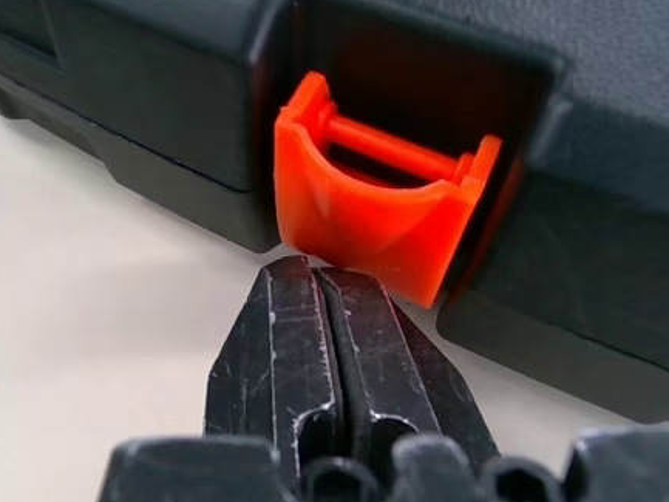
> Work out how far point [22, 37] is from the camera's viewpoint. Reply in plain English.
In this image, the depth of point [22, 37] is roughly 97 mm.
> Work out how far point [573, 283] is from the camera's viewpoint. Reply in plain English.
In this image, the depth of point [573, 283] is roughly 83 mm.
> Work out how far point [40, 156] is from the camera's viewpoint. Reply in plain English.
In this image, the depth of point [40, 156] is roughly 137 mm.
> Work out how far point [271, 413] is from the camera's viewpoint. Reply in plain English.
In this image, the depth of point [271, 413] is roughly 60 mm.
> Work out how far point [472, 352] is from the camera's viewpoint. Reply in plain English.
In this image, the depth of point [472, 352] is roughly 113 mm.
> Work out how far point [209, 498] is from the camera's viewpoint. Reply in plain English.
In this image, the depth of point [209, 498] is roughly 46 mm.
